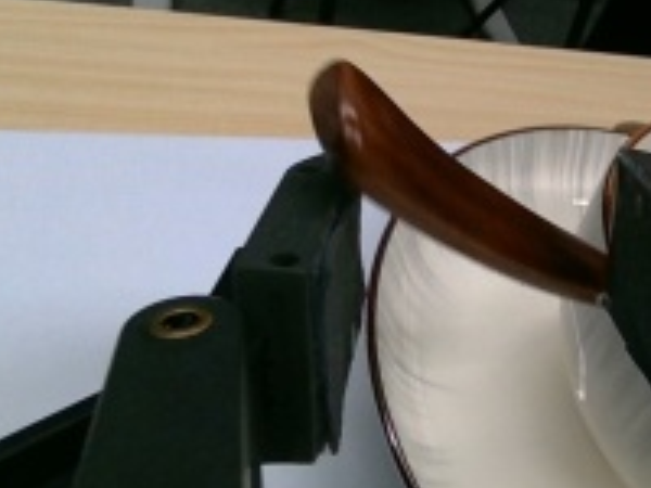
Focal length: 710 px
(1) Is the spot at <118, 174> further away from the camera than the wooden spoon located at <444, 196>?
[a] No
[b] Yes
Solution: b
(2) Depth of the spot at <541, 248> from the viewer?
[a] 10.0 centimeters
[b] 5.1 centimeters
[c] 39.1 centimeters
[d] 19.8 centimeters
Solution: a
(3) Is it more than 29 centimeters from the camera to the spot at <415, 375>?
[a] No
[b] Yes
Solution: a
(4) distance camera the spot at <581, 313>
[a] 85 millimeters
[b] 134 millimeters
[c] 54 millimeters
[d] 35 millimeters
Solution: b
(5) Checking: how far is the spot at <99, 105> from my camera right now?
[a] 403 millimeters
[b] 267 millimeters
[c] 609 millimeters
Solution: b
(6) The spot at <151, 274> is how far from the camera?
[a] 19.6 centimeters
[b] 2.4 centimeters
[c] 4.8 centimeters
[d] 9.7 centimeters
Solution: a
